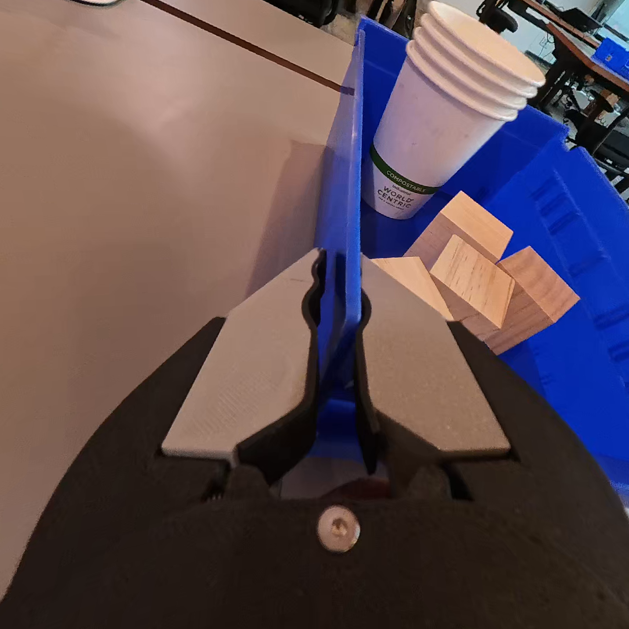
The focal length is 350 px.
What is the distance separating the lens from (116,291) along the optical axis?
0.185m

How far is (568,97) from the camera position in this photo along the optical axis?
407.2 cm

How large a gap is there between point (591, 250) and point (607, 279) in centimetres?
2.6

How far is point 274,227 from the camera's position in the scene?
0.245 meters

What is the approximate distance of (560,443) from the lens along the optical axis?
6.5 cm

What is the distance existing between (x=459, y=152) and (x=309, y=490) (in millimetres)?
224

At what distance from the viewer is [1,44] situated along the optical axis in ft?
0.802

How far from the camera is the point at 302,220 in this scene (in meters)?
0.260

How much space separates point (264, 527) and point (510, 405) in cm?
5.2

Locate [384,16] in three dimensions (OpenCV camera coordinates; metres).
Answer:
(0.313, -1.333, 1.440)

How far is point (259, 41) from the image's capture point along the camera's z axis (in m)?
0.392

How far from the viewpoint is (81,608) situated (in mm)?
48

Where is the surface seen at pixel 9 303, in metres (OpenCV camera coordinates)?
(-0.133, -0.007, 0.165)

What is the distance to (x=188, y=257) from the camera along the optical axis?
20.9 centimetres

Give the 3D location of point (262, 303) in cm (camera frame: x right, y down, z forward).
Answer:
(-1.4, -0.4, 10.2)
